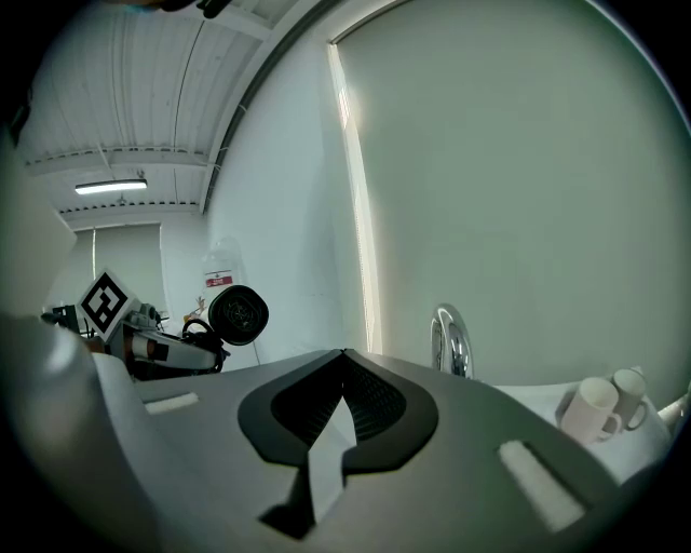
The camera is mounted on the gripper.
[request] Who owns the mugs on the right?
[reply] The photo can't show who owns the mugs.
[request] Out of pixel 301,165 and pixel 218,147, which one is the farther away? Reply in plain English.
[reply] Between pixel 301,165 and pixel 218,147, the more distant from the lens is pixel 218,147.
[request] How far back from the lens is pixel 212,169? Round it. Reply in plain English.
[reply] The camera sees pixel 212,169 at a depth of 170 cm.
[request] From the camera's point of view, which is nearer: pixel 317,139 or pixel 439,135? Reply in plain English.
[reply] In this photo, of pixel 317,139 and pixel 439,135, the one closer to the camera is pixel 439,135.
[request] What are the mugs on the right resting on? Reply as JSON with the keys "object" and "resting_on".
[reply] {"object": "mugs", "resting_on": "white surface"}
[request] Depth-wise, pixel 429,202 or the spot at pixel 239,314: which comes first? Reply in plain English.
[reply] Pixel 429,202 and the spot at pixel 239,314 differ in depth, and the closer of them is the spot at pixel 239,314.
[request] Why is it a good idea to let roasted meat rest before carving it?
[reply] Resting lets the juices settle back through the meat, so less runs out when it's cut.
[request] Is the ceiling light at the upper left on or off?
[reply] The ceiling light is on.
